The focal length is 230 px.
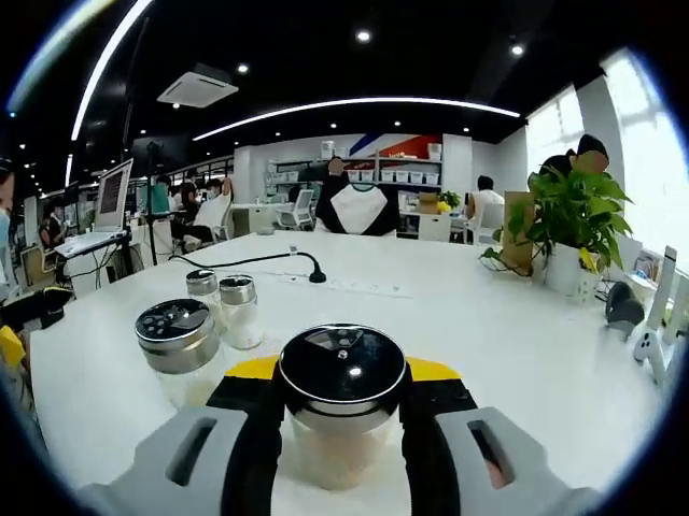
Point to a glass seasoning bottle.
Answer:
(342,414)

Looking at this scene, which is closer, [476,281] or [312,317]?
[312,317]

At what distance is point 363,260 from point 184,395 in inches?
23.15

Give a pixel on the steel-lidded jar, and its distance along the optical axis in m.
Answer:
(178, 346), 0.087 m

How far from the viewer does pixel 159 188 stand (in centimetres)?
131.7

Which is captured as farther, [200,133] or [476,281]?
[200,133]

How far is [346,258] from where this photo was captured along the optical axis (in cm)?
67.1

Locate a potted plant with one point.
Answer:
(565, 231)

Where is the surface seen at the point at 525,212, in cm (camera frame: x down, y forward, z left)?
(-12.8, 48.0, -52.0)

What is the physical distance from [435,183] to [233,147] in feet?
16.67

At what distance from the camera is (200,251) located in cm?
71.4

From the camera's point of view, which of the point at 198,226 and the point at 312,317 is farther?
the point at 198,226

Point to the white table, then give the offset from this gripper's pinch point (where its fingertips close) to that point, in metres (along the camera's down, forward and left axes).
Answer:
(517, 355), offset (0.080, 0.094, -0.229)

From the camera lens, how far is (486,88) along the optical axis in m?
2.12

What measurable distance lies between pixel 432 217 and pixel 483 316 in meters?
2.36

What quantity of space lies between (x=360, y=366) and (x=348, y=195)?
1.24m

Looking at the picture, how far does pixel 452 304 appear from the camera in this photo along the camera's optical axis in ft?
1.26

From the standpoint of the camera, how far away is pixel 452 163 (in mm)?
4099

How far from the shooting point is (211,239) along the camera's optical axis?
2.12 m

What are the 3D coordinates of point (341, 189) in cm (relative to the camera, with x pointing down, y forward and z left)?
(-38.9, 126.6, 0.5)

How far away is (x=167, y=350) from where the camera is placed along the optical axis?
0.08 m
